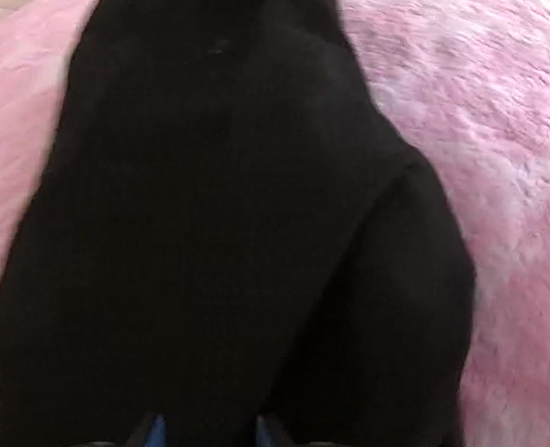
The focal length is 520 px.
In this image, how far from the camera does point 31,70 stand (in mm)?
568

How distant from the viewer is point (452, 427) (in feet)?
0.609

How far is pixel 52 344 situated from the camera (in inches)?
9.19

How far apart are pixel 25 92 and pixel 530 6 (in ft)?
1.667

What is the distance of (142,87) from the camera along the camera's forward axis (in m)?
0.337

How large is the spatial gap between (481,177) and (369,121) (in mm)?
67

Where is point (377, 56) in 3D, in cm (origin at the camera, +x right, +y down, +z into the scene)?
(7.1, -11.5, 34.3)

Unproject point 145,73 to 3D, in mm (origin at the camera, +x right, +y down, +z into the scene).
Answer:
(-87, -106, 347)

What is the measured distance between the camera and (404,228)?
0.655 ft

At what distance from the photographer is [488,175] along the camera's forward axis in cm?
25.5

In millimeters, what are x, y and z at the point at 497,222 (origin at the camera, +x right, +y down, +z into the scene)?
(107, -3, 237)

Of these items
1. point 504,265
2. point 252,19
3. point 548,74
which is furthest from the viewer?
point 252,19

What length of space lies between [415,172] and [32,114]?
0.420 metres

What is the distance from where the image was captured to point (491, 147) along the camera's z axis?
26.4 cm

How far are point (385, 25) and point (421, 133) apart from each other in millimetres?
119

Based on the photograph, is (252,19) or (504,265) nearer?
(504,265)

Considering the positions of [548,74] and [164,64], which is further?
[164,64]

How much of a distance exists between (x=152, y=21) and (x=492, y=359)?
1.119ft

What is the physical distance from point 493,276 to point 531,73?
0.147 meters

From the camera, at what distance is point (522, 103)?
27.5 cm

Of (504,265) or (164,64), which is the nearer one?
(504,265)

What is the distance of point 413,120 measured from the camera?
29.5cm

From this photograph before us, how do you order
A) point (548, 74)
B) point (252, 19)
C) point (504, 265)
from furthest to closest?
point (252, 19)
point (548, 74)
point (504, 265)
